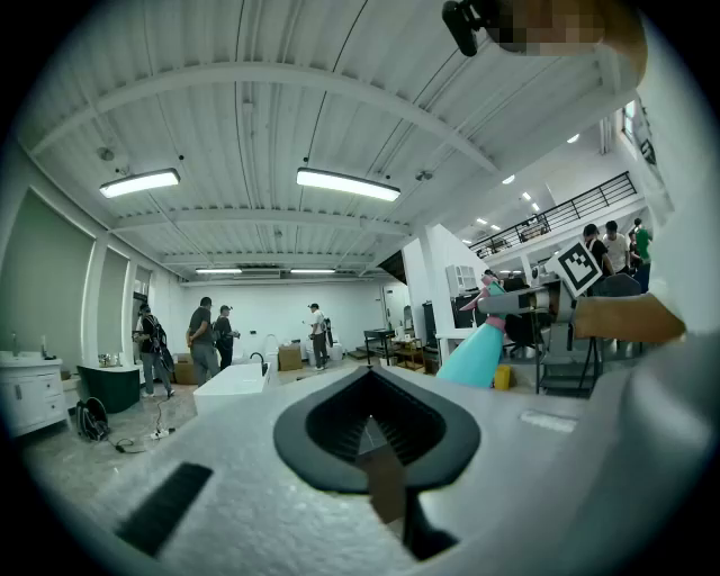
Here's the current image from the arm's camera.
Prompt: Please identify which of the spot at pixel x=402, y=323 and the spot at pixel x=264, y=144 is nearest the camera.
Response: The spot at pixel x=264, y=144, by the look of it.

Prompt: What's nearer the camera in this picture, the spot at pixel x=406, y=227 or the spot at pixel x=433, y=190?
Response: Looks like the spot at pixel x=433, y=190.

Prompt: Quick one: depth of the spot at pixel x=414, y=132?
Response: Roughly 1.41 m.

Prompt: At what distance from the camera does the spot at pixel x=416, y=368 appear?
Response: 2.92 m.

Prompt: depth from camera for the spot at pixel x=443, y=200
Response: 2.59 m or so.

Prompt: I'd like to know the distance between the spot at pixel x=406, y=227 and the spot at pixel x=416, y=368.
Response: ~2.80 m

